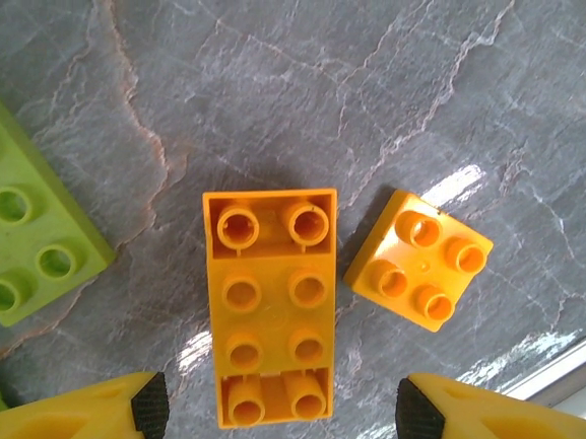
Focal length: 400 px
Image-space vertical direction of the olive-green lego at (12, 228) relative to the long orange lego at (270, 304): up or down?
up
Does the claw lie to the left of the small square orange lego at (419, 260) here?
yes
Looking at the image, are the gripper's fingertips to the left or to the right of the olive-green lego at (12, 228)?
right
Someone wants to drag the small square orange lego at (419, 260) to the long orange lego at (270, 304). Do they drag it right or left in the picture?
left
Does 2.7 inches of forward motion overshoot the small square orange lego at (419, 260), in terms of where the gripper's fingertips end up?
yes
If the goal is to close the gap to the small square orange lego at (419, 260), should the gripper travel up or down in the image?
up
